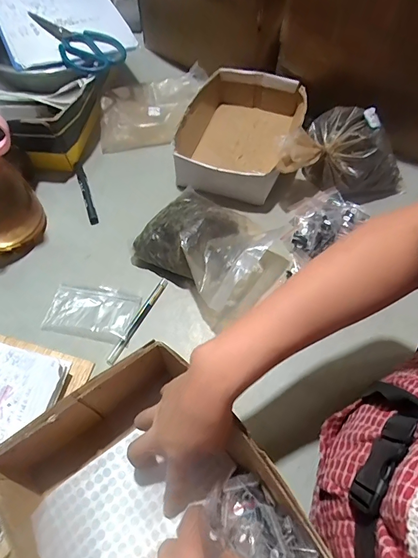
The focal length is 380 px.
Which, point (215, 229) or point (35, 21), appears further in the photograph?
point (35, 21)

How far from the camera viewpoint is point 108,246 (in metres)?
0.598

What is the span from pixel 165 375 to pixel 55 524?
18.7 centimetres

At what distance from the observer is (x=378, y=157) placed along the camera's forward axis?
0.565 metres

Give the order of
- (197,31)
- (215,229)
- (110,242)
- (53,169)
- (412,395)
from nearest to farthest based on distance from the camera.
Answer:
(412,395)
(215,229)
(110,242)
(53,169)
(197,31)

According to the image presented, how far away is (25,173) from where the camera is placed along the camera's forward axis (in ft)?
2.196

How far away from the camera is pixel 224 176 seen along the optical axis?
58.9cm

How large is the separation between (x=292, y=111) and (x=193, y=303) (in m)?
0.447

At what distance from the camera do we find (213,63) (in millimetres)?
792

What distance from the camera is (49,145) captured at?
64.3 centimetres

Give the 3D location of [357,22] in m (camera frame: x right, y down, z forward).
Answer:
(0.250, -0.432, 0.634)

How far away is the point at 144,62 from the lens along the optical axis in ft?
2.767

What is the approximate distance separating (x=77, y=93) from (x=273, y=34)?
387 mm

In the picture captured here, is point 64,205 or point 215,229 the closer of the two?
point 215,229

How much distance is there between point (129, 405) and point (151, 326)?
0.361 feet

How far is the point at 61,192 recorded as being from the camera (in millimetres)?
648

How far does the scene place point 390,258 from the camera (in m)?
0.317

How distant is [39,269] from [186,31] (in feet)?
1.862

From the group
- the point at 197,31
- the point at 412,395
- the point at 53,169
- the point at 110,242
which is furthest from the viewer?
the point at 197,31

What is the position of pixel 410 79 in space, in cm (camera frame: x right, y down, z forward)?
(38.7, -38.3, 72.4)

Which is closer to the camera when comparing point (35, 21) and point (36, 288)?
point (36, 288)

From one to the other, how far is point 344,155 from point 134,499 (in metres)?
0.550

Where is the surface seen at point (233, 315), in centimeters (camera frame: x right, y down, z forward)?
(3.5, 5.1, 53.6)
